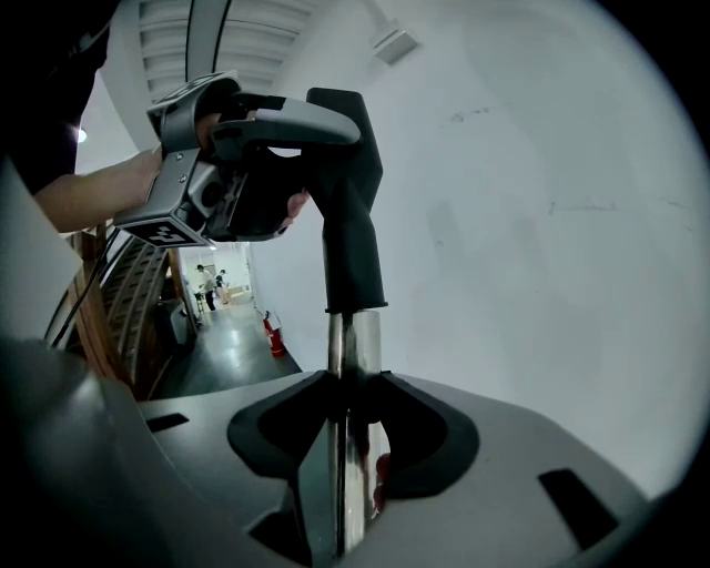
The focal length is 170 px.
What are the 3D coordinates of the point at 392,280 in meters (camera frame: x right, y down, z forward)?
(0.077, -0.010, 0.338)

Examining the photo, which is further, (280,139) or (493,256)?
(493,256)

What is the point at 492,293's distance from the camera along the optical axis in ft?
0.64

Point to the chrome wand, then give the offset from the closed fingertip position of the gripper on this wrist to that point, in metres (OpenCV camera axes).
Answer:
(353,344), offset (0.006, -0.017, -0.008)

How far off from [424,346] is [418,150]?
14.07 inches

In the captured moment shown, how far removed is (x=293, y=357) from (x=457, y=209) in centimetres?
147.0

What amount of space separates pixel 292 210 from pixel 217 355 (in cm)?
217.0

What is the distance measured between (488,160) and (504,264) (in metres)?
0.14

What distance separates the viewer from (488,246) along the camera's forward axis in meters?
0.19

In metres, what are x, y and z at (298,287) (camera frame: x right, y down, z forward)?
(-0.279, 0.015, 0.810)

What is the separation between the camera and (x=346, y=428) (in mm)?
90

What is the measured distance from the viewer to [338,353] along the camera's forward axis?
0.10 m

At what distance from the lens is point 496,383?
19.5 cm

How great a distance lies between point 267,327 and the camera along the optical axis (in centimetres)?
138.8

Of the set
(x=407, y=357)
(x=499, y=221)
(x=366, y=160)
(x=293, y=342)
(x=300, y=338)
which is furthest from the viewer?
(x=293, y=342)

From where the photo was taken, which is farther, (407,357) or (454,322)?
(407,357)

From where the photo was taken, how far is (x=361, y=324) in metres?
0.10

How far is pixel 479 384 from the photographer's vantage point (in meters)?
0.22
